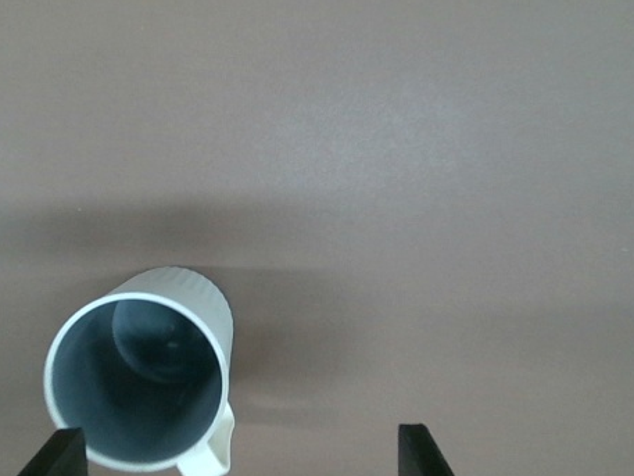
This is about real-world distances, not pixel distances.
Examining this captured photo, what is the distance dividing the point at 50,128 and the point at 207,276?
0.128 metres

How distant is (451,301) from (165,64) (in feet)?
0.732

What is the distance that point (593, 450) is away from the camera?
353 millimetres

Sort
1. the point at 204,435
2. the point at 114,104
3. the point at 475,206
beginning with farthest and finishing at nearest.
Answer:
the point at 475,206 > the point at 114,104 > the point at 204,435

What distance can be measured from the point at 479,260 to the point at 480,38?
0.131 m

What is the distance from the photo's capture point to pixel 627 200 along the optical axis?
0.337 meters

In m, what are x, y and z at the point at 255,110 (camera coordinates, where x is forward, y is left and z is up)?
(0.315, 0.036, 0.075)

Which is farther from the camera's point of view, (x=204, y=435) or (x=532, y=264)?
(x=532, y=264)

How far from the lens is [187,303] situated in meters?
0.248

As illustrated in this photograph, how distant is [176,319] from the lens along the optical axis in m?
0.325

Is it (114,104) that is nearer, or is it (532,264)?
(114,104)

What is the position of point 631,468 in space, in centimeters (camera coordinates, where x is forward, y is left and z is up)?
(35.6, -20.1, -14.8)

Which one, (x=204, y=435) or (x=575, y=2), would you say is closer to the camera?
(x=204, y=435)

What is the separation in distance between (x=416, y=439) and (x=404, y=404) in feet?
0.693

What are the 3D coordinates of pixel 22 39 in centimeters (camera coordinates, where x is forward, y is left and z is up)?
(30.1, 17.2, 11.6)

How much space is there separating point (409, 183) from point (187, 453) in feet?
0.636

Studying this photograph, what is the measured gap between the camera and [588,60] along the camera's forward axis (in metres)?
0.327

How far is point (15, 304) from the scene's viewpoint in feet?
1.040

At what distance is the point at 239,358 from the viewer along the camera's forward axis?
13.04 inches

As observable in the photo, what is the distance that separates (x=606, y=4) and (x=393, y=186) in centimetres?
16.2

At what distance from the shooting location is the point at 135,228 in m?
0.318

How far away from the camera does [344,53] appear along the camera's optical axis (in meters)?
0.316

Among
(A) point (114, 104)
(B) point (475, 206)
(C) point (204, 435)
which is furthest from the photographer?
(B) point (475, 206)
